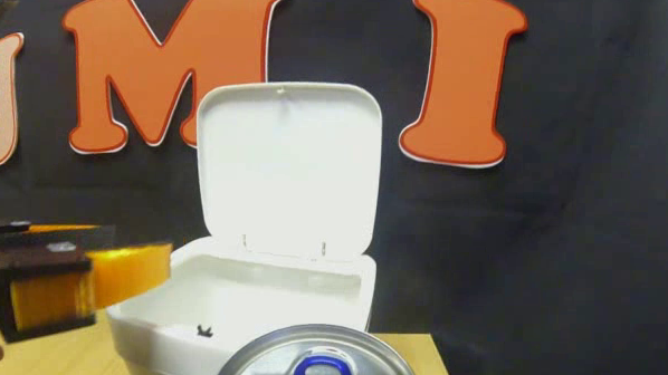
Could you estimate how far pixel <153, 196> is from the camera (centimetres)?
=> 50.0
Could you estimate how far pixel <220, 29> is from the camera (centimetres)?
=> 40.6
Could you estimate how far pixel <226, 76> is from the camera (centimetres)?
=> 43.2
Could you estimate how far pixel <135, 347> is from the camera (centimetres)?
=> 18.6
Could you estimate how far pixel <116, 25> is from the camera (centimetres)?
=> 38.8
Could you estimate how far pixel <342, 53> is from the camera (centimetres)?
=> 42.9
